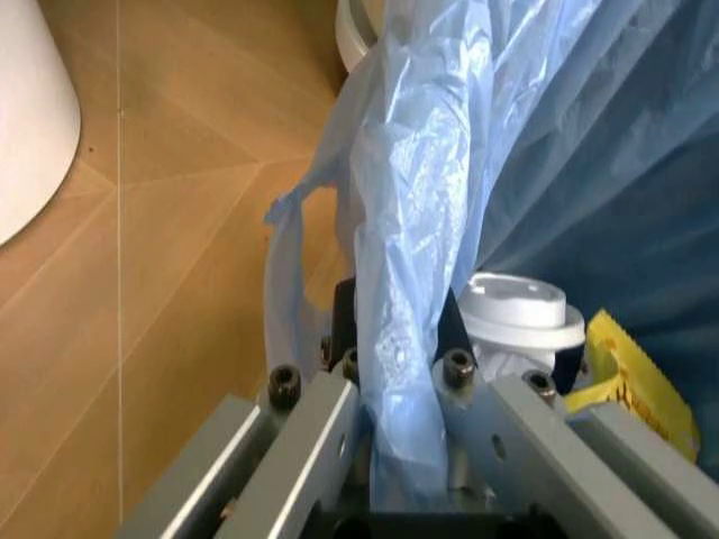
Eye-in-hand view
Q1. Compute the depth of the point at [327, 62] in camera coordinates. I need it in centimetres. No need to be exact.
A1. 67 centimeters

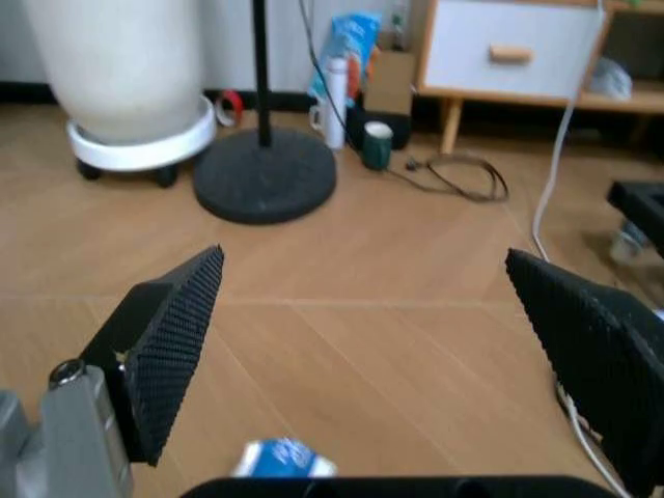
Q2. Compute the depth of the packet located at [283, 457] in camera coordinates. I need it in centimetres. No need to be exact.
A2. 44 centimeters

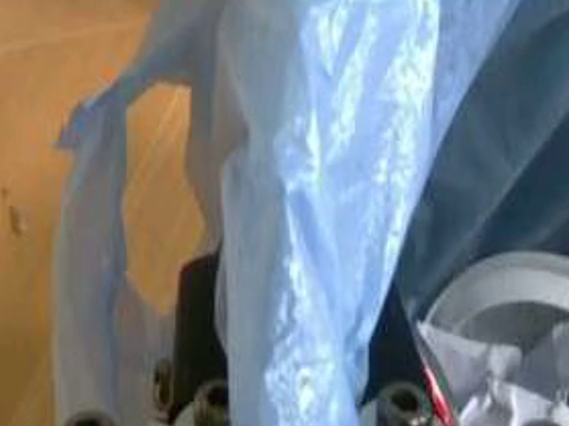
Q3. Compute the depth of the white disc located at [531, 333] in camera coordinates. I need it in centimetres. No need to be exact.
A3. 24 centimeters

